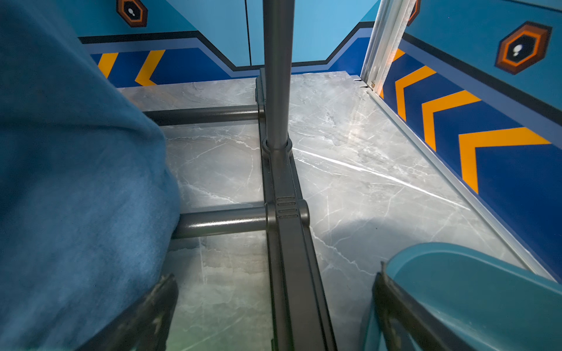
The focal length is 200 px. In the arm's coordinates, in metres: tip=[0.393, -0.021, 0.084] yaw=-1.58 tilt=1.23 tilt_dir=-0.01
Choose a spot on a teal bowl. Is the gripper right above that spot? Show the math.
Teal bowl: pixel (471, 288)
Going straight down, the gripper lands at: (276, 306)
Error right in the picture ≈ 0.118 m
Error up in the picture ≈ 0.006 m
Picture right, in the arm's axes = (cos(yaw), sin(yaw)) = (cos(-1.58), sin(-1.58)) = (-0.009, -1.000)
Picture up, in the arm's axes = (-sin(yaw), cos(yaw)) = (1.000, -0.009)
Move = error right * picture right + error up * picture up = 0.118 * (-0.009, -1.000) + 0.006 * (1.000, -0.009) = (0.005, -0.118) m
New position = tip + move = (0.393, -0.021) + (0.005, -0.118) = (0.398, -0.139) m
Distance to move = sqrt(0.005^2 + (-0.118)^2) = 0.118 m
Lined up (within 0.02 m)? 0.118 >= 0.02, so no
